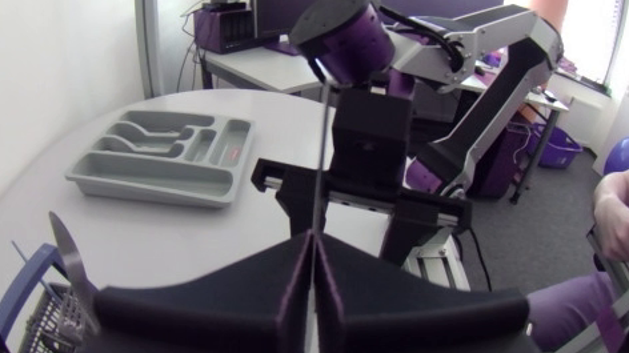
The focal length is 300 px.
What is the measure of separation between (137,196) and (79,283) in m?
0.348

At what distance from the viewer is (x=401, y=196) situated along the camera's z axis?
20.1cm

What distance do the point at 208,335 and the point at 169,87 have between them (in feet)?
5.467

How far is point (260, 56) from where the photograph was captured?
1262mm

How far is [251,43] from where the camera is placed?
1331mm

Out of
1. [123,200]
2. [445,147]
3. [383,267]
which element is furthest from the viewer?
[123,200]

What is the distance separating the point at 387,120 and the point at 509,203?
6.587ft

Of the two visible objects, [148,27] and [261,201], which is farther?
[148,27]

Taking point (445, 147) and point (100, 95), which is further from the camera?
point (100, 95)

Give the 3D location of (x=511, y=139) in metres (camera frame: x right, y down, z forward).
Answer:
(1.074, -0.198, 1.392)

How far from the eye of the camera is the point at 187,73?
1559mm

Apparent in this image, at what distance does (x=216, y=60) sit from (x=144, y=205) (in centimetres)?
91.1

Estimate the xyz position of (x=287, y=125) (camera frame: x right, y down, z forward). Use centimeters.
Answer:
(-6.9, -12.8, 75.6)

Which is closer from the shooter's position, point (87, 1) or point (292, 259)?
point (292, 259)

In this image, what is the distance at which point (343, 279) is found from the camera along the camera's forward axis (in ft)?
0.202

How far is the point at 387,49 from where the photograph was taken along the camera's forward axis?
0.197 metres

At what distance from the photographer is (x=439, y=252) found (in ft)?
1.350

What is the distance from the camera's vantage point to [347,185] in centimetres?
20.2

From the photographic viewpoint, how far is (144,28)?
0.737 meters

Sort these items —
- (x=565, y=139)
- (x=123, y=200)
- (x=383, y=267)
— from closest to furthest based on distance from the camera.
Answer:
(x=383, y=267) < (x=123, y=200) < (x=565, y=139)

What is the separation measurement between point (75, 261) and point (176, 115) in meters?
0.573

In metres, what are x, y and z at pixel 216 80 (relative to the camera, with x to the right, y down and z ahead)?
(-0.543, -0.530, 1.553)

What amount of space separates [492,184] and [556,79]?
1.679m
